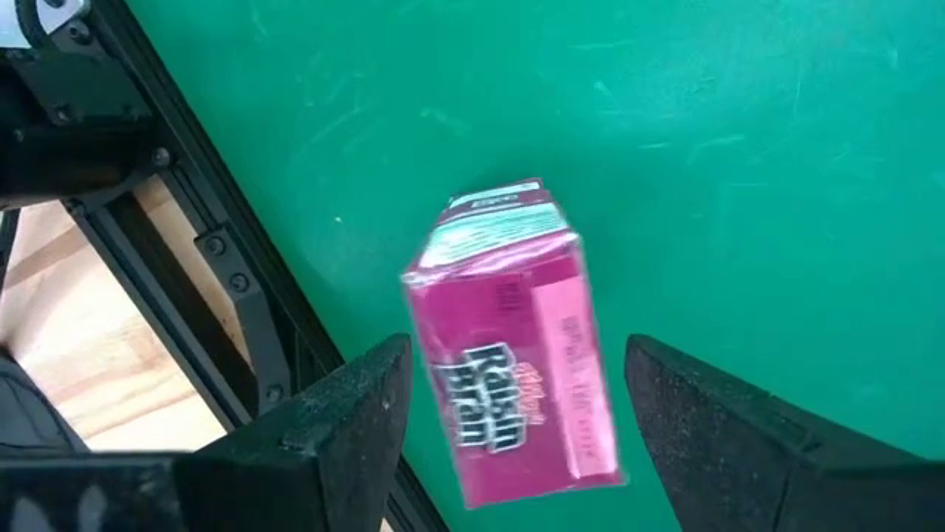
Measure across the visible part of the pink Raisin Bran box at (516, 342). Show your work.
True span ≈ 3.9 cm
Endpoints: (427, 359), (595, 327)
Span in the image = √((595 − 427)² + (359 − 327)²) = 171 px
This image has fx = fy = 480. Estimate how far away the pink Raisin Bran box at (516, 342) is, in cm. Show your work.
Distance = focal length × true span / span in the image = 480 × 3.9 / 171 = 10.9 cm
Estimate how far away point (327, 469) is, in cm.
6.1
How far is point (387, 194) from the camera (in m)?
0.227
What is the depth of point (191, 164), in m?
0.217
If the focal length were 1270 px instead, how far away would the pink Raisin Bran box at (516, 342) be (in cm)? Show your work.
Distance = focal length × true span / span in the image = 1270 × 3.9 / 171 = 29.0 cm
